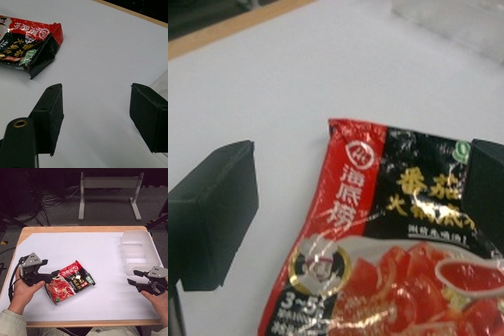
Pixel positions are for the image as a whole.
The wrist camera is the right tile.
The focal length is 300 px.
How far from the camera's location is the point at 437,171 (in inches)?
9.71

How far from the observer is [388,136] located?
0.847ft

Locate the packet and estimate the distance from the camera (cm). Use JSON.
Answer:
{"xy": [374, 245], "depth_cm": 20.3}

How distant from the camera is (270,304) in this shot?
17.2 cm

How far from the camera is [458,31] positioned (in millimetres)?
389

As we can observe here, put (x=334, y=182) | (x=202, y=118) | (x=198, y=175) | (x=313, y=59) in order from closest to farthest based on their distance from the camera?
(x=198, y=175) → (x=334, y=182) → (x=202, y=118) → (x=313, y=59)

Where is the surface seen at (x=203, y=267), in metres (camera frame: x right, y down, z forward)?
(-0.032, 0.025, 0.074)

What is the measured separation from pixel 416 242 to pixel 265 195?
126 millimetres

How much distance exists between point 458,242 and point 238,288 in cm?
15.4

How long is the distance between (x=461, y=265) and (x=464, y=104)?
0.650ft

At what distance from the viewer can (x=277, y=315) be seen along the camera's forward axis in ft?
0.543

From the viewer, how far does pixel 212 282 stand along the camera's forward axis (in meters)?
0.076

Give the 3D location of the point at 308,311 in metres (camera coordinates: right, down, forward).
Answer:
(-0.015, 0.079, 0.166)

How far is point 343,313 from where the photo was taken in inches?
6.53

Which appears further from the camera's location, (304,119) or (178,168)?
(304,119)

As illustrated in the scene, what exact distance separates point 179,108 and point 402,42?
0.284 meters

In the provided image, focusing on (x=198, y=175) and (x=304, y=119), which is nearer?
(x=198, y=175)

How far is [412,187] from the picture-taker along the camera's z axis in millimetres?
245
